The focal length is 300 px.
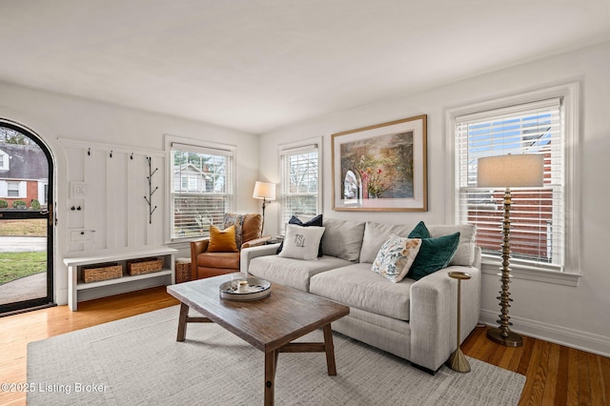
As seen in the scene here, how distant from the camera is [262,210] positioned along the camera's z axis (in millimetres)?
5355

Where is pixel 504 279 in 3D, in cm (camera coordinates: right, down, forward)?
(165, 63, 247)

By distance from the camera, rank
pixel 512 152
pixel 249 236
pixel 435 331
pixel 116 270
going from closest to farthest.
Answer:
pixel 435 331, pixel 512 152, pixel 116 270, pixel 249 236

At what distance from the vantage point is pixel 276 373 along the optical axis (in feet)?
6.59

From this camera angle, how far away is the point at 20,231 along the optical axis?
10.7ft

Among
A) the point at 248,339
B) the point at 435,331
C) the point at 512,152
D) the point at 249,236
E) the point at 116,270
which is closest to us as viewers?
the point at 248,339

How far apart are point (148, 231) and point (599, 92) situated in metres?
4.91

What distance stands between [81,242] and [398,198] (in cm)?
377

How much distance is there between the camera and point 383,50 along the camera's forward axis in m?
2.44

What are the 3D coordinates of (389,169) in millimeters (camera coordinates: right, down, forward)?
(1002, -402, 3553)

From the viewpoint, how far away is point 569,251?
7.94 ft

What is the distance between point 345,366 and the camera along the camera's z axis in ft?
6.86

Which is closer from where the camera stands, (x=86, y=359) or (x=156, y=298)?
(x=86, y=359)

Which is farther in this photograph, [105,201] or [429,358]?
[105,201]

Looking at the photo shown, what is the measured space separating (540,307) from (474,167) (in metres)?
1.35

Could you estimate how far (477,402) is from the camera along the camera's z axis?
173cm

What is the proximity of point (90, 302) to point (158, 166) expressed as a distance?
1870 mm

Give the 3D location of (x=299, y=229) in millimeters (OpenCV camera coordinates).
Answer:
(-61, 306, 3498)

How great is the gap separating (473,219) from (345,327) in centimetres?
167

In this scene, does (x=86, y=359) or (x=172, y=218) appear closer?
(x=86, y=359)

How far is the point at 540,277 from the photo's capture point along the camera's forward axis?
8.34ft

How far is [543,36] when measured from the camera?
222 cm

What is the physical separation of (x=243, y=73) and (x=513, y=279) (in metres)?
3.15
